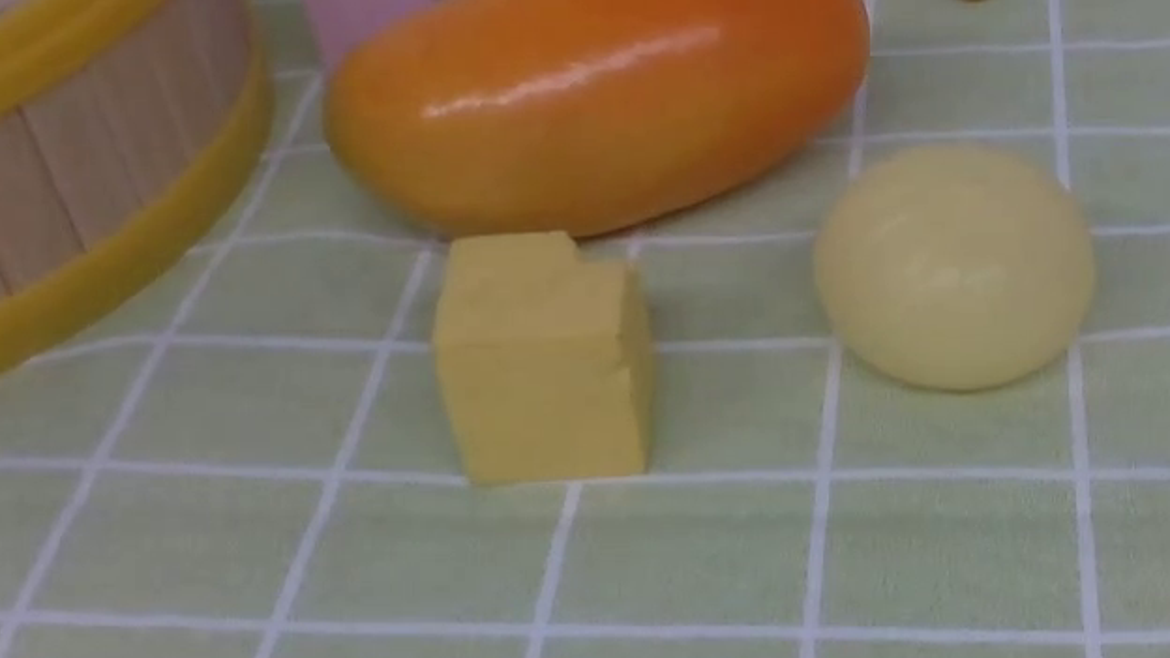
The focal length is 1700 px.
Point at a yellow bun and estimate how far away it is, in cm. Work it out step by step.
Position in the image: (955, 267)
Edge pixels: (814, 268), (1095, 268)
Size in the image = 1095 - 814 = 281 px
Real size ~ 5.4 cm
Depth = focal length * real size / size in the image = 1700 * 5.4 / 281 = 32.7 cm
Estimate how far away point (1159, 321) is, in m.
0.347
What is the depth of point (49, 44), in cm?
35.3
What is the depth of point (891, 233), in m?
0.325
